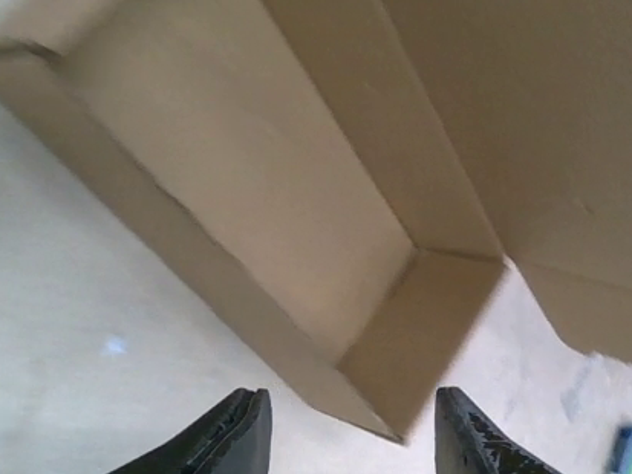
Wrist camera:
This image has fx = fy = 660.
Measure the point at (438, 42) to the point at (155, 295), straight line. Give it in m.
0.122 metres
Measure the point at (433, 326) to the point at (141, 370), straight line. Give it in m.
0.115 metres
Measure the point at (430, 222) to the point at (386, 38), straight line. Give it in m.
0.096 metres
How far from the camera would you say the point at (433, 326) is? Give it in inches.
It's about 10.5 inches away.
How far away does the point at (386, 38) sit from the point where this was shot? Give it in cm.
Looks like 21.0 centimetres.
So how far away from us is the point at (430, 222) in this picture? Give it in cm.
Looks like 28.3 centimetres.
